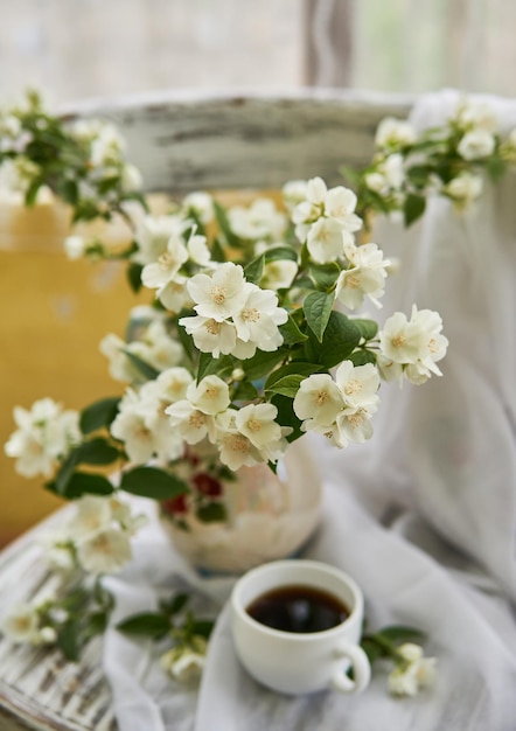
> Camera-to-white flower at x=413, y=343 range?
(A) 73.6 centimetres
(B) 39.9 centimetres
A
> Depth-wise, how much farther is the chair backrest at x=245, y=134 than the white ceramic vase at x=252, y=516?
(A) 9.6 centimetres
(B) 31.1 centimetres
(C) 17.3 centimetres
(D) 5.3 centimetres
B
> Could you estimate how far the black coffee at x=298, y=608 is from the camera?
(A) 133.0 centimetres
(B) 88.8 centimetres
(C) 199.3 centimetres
B
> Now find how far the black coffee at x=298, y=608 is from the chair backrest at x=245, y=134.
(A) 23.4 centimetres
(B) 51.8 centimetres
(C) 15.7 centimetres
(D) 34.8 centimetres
B
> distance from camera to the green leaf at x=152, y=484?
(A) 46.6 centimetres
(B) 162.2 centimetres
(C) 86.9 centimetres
C
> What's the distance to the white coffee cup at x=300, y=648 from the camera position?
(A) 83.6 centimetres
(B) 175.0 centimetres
A
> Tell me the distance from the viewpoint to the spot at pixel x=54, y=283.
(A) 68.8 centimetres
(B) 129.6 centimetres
B
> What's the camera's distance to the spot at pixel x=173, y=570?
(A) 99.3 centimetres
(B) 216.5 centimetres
A
